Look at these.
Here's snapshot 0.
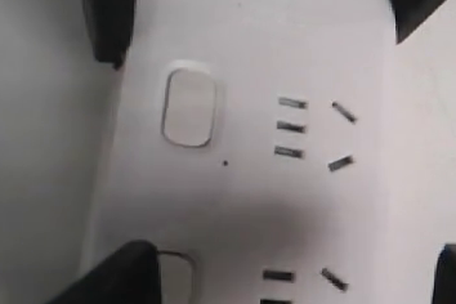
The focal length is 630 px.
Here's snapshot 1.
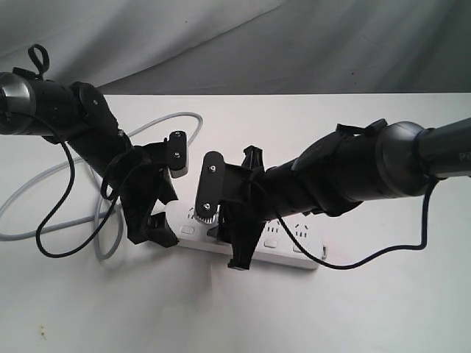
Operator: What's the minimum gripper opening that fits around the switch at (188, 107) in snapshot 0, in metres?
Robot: 0.011m
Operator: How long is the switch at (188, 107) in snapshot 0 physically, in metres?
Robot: 0.017m
